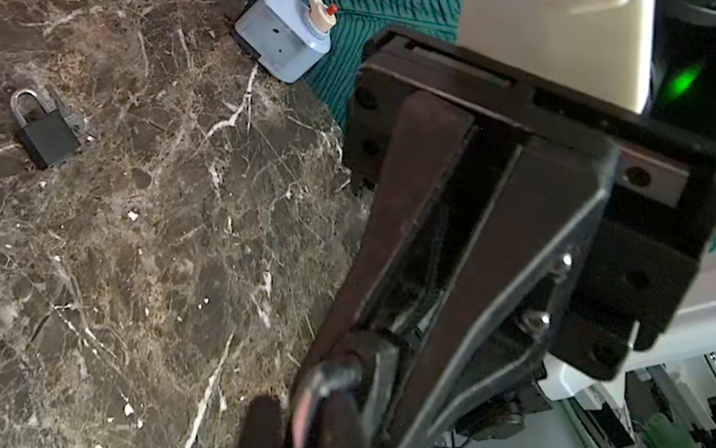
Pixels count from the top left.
- 3D distance between point [105, 161] and point [223, 238]: 11.3 cm.
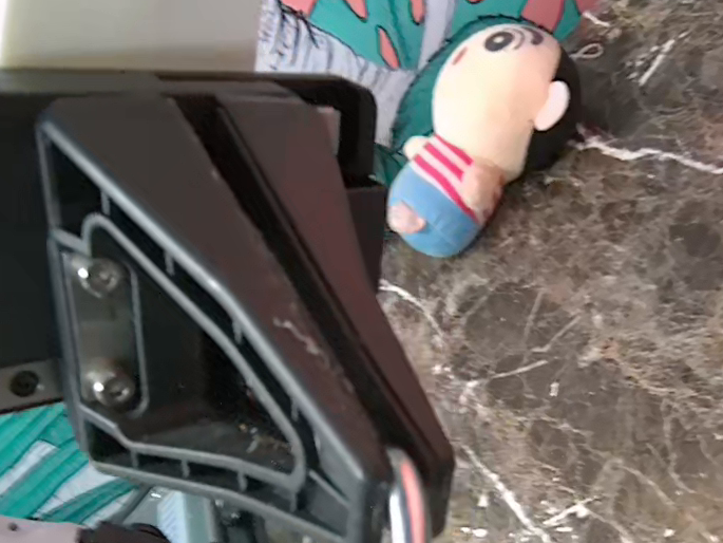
- 3D distance between point [526, 168] and point [617, 454]: 25.1 cm.
